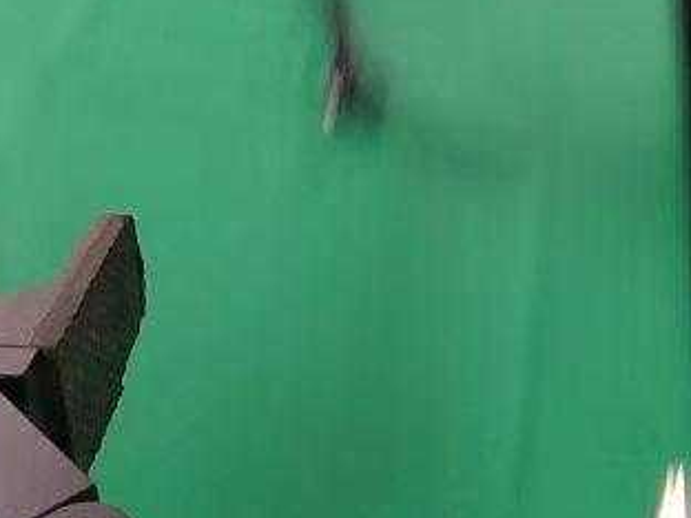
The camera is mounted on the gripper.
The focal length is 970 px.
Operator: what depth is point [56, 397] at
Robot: ~12.5 cm
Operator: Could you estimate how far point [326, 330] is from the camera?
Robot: ~49.9 cm
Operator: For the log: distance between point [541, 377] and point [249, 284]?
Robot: ~15.8 cm
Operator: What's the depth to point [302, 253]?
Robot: ~52.2 cm
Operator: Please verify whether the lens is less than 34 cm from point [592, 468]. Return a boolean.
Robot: false
